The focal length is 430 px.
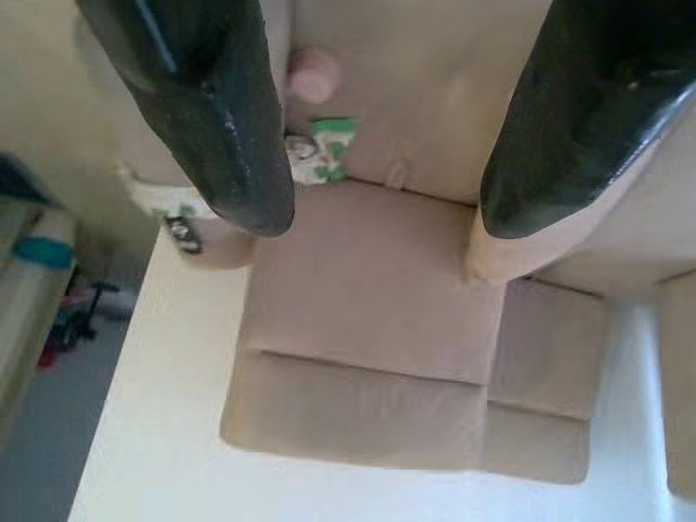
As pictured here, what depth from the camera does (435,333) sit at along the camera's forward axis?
954 mm

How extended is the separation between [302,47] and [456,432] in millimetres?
798

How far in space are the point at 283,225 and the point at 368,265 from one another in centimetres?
82.0

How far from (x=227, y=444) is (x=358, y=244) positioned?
19.47 inches

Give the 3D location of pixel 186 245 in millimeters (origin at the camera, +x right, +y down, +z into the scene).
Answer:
(-346, -49, 900)

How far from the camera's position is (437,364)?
956 mm

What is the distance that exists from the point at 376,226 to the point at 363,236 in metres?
0.036

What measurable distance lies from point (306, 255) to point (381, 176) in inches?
8.97

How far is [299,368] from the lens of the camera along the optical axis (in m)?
0.916

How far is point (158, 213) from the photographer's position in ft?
2.562

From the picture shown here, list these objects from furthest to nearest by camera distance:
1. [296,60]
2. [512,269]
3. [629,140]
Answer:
[512,269] > [296,60] > [629,140]

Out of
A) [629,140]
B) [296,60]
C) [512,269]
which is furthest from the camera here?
[512,269]

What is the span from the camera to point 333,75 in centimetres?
65.2

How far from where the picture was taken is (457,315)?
3.148 ft

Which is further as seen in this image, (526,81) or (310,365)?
(310,365)

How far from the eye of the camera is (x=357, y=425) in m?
0.909

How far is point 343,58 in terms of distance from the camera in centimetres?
65.8

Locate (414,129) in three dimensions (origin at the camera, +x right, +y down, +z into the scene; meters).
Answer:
(0.113, -0.257, 0.806)

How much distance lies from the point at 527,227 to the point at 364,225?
2.754 feet

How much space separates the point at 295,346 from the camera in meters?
0.913

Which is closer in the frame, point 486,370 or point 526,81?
point 526,81

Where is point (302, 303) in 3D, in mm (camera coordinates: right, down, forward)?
(-106, 73, 912)
